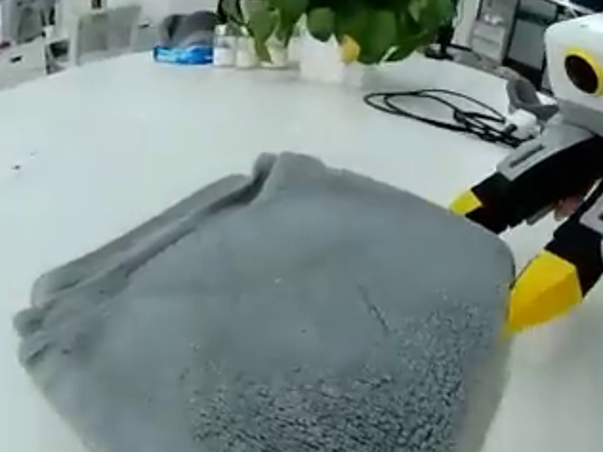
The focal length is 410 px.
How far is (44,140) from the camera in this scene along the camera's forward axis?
0.397 metres

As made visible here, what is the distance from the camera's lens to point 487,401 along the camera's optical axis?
0.156m

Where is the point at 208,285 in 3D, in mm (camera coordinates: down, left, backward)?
(22, 36, -154)

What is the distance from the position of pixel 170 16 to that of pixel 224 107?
525 millimetres

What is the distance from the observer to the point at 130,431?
96 mm

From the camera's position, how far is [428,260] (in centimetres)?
17.1

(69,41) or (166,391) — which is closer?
(166,391)

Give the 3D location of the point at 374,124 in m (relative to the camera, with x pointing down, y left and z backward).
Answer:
(-0.128, -0.088, -0.489)

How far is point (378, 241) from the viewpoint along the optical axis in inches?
7.09

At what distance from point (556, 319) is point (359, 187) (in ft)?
0.483

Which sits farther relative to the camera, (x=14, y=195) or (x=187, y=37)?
(x=187, y=37)

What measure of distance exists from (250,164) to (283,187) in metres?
0.129

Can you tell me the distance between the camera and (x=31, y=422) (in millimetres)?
125

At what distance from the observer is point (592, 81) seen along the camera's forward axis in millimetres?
158

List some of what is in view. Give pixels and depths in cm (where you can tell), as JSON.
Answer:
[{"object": "towel", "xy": [277, 361], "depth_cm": 12.2}, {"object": "cable", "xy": [443, 109]}]

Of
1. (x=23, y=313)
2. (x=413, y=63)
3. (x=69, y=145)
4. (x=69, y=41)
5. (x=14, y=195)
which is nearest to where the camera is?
(x=23, y=313)

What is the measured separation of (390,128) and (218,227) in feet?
1.165

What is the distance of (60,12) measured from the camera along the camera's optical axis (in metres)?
2.423
